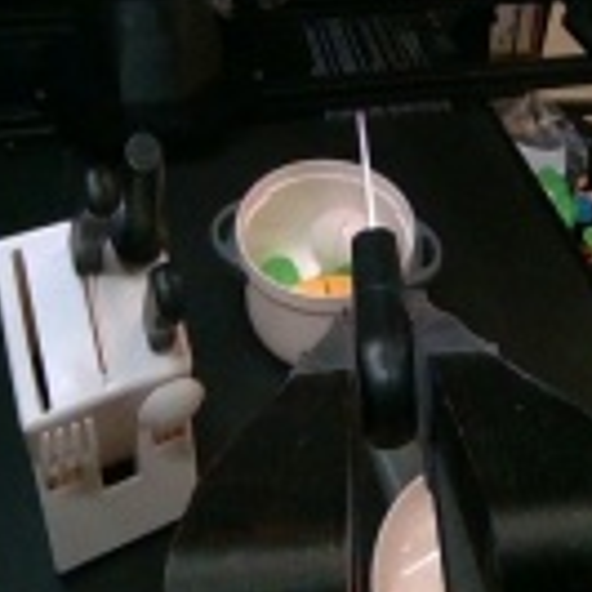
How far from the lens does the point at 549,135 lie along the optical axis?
3.651 feet

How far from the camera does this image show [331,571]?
0.238 feet

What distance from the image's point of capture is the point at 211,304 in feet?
1.631

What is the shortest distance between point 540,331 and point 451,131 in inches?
8.44

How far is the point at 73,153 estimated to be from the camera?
0.610 meters

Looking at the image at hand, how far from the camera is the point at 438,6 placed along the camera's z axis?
2.906ft

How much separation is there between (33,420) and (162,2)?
404 millimetres

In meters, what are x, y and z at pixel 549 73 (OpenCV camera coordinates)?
(0.286, -0.188, 0.752)

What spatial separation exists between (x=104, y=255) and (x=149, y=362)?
3.9 centimetres

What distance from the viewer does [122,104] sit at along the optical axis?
0.645m

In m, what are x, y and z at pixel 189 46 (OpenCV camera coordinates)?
(-0.098, -0.174, 0.651)

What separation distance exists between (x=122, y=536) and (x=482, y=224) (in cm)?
33.0

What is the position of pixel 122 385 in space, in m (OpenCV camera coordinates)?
(-0.072, 0.028, 0.306)

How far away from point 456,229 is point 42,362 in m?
0.345

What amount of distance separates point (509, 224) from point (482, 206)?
26 mm

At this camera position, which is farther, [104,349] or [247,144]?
[247,144]

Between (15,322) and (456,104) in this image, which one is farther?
(456,104)

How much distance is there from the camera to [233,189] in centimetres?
58.6

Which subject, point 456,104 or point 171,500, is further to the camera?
point 456,104

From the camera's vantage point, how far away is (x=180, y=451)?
1.192 feet

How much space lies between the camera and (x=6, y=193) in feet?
1.880
